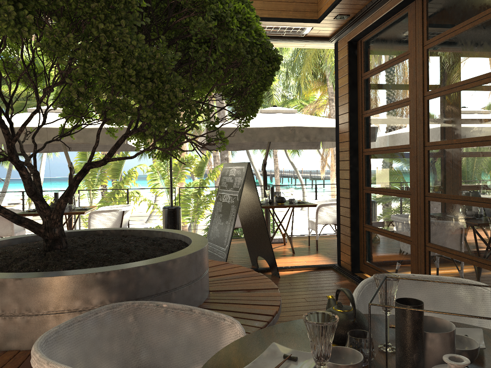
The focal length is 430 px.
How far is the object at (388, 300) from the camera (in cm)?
132.5
